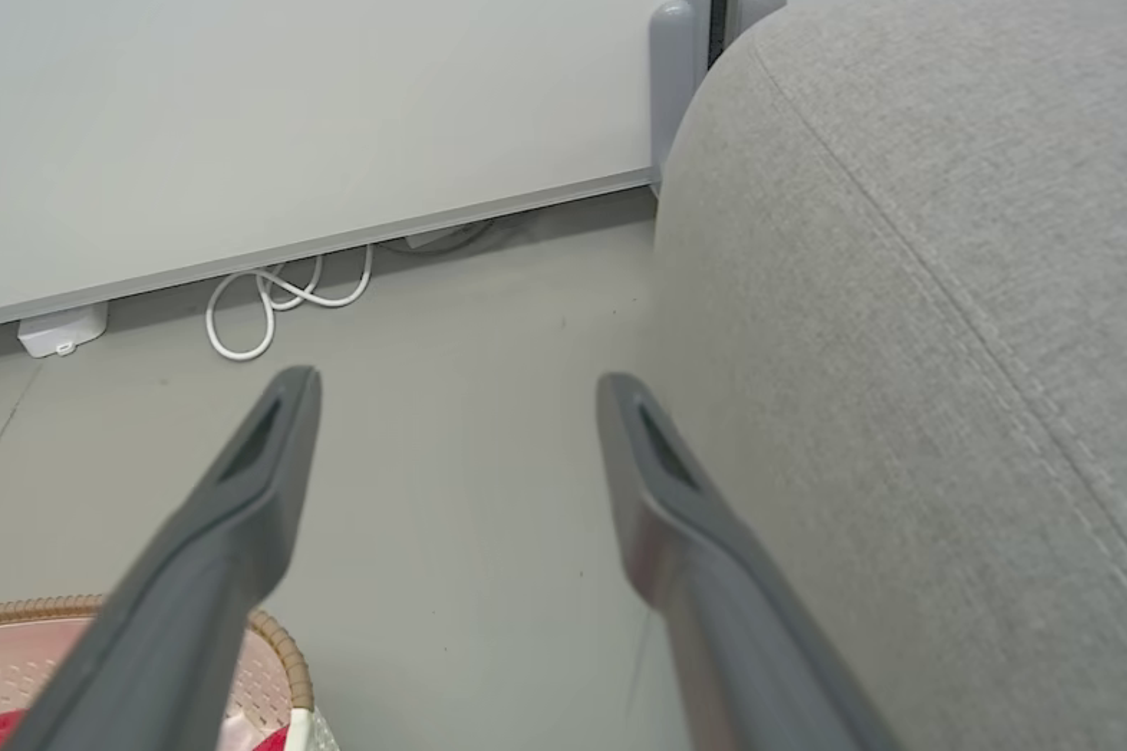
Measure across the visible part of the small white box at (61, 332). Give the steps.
Physical span ~ 9.9 cm
Edge pixels: (20, 342), (106, 323)
Apparent span = sqrt((106 - 20)**2 + (342 - 323)**2) = 88 px
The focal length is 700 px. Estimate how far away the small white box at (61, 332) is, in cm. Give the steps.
Depth = focal length * physical span / apparent span = 700 * 9.9 / 88 = 78.8 cm
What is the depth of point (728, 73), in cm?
34.2
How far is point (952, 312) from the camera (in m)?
0.193
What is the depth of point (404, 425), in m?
0.649
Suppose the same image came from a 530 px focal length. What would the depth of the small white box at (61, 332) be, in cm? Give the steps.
Depth = focal length * physical span / apparent span = 530 * 9.9 / 88 = 59.6 cm
